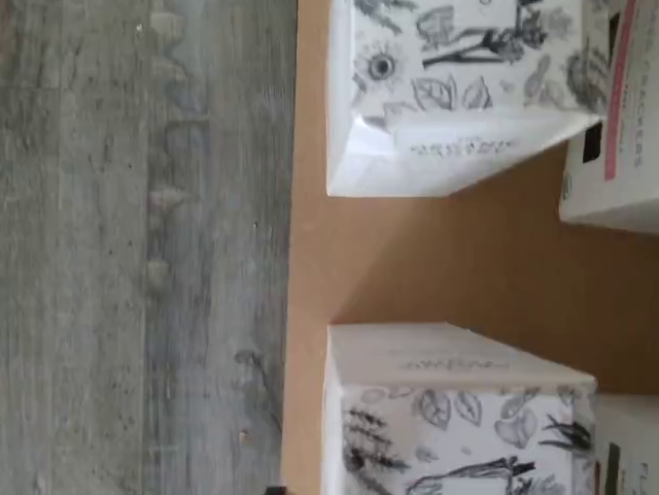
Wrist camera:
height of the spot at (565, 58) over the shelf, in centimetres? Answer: 18.9
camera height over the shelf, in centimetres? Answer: 33.5
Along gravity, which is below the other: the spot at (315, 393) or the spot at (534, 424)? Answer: spot at (315, 393)
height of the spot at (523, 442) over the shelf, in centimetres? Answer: 18.9
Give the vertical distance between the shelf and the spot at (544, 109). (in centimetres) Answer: 18.8
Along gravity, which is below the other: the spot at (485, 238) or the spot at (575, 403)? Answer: spot at (485, 238)
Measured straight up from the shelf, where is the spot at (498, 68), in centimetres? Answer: 18.8
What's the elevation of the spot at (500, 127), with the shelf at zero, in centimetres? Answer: 17.9
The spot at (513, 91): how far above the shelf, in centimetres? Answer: 18.9
